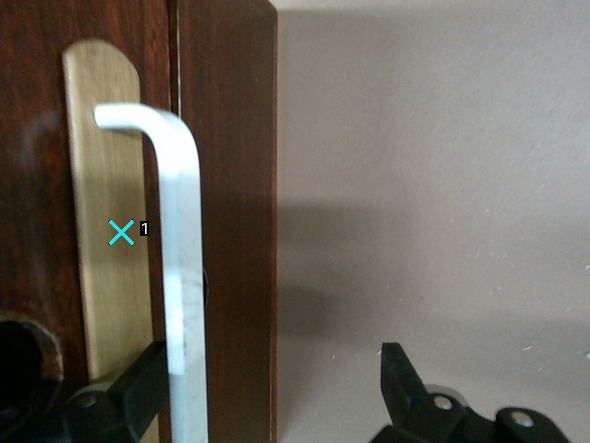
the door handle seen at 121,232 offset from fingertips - left by 54mm, up by 63mm, back by 30mm
